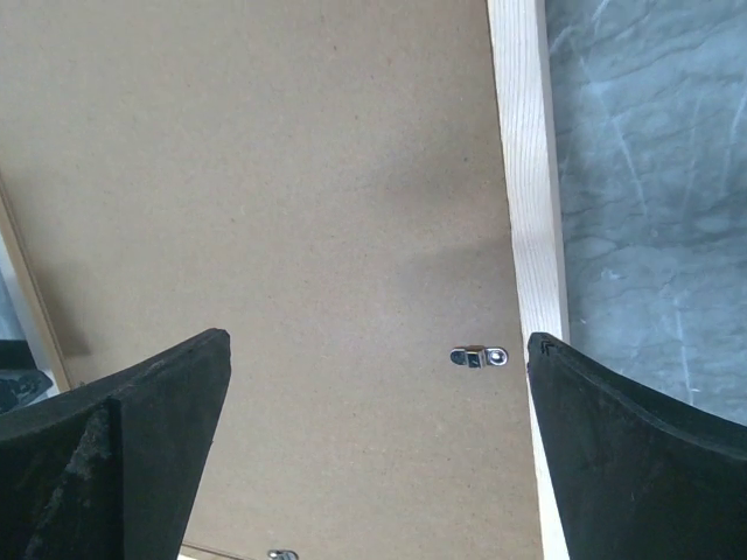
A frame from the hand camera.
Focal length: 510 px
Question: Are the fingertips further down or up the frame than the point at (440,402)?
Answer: In the frame, the fingertips appear further up.

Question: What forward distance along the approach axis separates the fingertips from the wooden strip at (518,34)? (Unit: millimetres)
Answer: I'd say 89 mm.

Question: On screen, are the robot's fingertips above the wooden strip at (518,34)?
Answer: No.

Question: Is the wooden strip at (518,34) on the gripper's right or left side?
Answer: I'm going with right.

